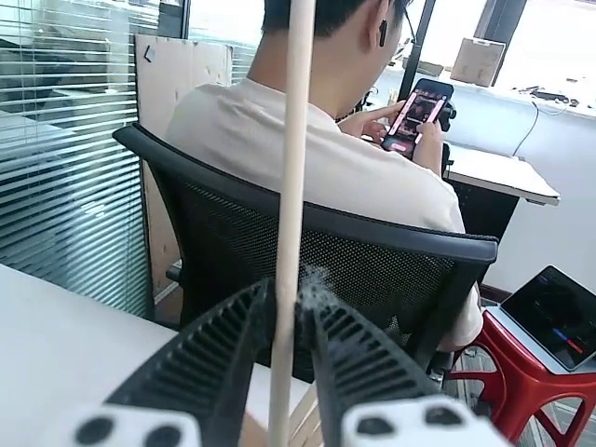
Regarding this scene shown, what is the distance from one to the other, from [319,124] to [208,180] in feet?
0.527

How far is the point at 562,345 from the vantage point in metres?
1.127

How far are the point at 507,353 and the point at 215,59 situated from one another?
117.2cm

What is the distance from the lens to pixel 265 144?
537 millimetres

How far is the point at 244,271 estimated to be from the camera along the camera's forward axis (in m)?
0.608

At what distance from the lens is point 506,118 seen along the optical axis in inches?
75.88

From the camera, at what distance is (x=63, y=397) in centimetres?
35.6

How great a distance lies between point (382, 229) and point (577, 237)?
1.954 meters

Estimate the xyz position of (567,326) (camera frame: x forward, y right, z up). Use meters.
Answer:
(1.140, 0.707, -0.277)

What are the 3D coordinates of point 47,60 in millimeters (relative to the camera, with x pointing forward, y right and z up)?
(807, -496, 315)

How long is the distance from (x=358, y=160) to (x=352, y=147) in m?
0.019

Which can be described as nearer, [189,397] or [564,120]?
[189,397]

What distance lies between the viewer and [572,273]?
205.9 cm

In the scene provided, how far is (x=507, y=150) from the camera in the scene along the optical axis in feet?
6.467

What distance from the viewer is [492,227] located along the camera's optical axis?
180.2 centimetres

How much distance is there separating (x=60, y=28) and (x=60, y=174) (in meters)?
0.291

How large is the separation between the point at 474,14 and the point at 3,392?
83.12 inches

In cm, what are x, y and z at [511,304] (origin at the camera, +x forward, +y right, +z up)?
(127.4, 62.1, -24.5)

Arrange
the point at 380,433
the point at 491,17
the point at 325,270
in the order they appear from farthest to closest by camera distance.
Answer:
the point at 491,17
the point at 325,270
the point at 380,433

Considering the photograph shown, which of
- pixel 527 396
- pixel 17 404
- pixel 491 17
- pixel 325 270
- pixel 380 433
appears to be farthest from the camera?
pixel 491 17

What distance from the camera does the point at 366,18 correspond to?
1.763 feet

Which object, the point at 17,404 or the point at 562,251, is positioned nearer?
the point at 17,404

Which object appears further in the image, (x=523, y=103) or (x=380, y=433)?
(x=523, y=103)
